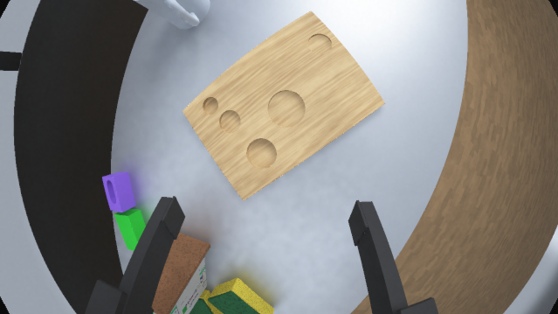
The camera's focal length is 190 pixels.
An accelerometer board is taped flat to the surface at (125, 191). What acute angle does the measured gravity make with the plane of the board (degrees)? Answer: approx. 0°
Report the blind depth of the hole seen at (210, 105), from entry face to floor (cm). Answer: approx. 0.7 cm
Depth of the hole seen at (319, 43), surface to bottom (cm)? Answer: approx. 0.3 cm
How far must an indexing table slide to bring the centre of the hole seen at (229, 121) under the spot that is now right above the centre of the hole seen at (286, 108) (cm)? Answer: approx. 6.9 cm
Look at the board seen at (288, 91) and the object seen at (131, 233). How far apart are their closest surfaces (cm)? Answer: approx. 20.2 cm
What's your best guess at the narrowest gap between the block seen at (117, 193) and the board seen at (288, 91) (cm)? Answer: approx. 17.5 cm
